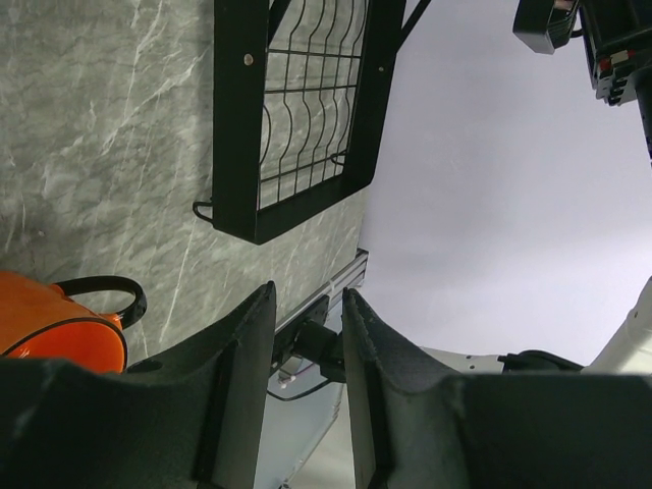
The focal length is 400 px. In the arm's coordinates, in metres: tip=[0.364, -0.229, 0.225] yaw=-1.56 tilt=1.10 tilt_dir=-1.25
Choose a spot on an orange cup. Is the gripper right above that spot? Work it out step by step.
Orange cup: pixel (44, 325)
Spot straight below the gripper: (2, 177)
Error right in the picture ~ -0.041 m, ignoring height (the point only appears right of the landing spot because of the viewpoint)
Error up in the picture ~ -0.047 m
Picture right, in the arm's axes = (cos(yaw), sin(yaw)) = (cos(-1.56), sin(-1.56)) = (0.011, -1.000)
Picture up, in the arm's axes = (-sin(yaw), cos(yaw)) = (1.000, 0.011)
Move = error right * picture right + error up * picture up = -0.041 * (0.011, -1.000) + (-0.047) * (1.000, 0.011) = (-0.047, 0.040) m
Target = tip + move = (0.364, -0.229) + (-0.047, 0.040) = (0.317, -0.189) m
Distance to move = sqrt((-0.047)**2 + 0.040**2) = 0.062 m
Lined up (within 0.02 m)? 0.062 >= 0.02, so no
